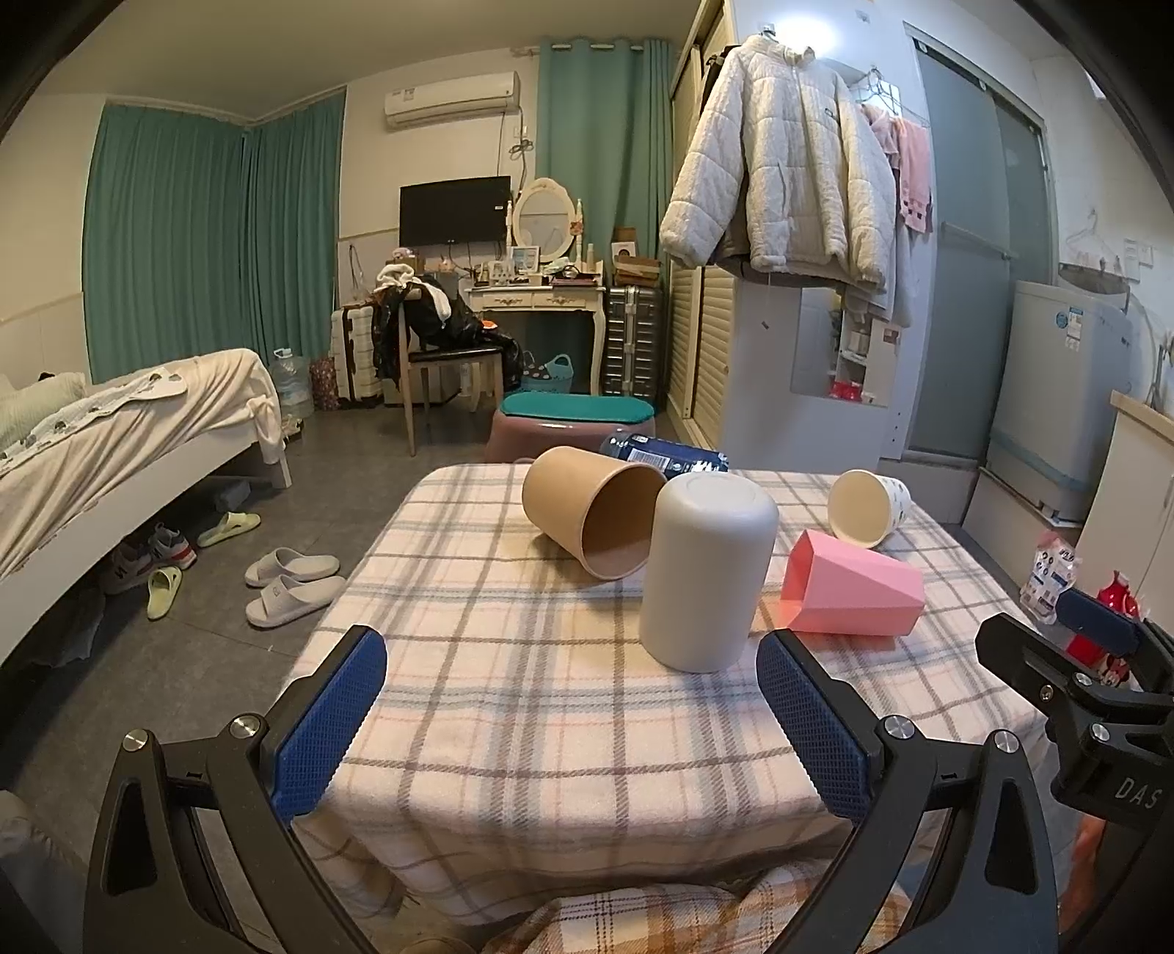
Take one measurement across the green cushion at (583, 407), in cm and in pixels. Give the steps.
Real size ≈ 31.0 cm
Endpoints: (502, 403), (653, 411)
Size in pixels = √((653 - 502)² + (411 - 403)²) = 151 px
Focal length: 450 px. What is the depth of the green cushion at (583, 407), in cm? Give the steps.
Distance from the camera = focal length · real size / size in pixels = 450 · 31.0 / 151 = 92.4 cm
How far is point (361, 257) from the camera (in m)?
2.526
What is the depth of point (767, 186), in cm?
79.6
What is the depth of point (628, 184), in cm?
221.8
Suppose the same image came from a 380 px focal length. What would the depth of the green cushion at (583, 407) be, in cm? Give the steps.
Distance from the camera = focal length · real size / size in pixels = 380 · 31.0 / 151 = 78.0 cm
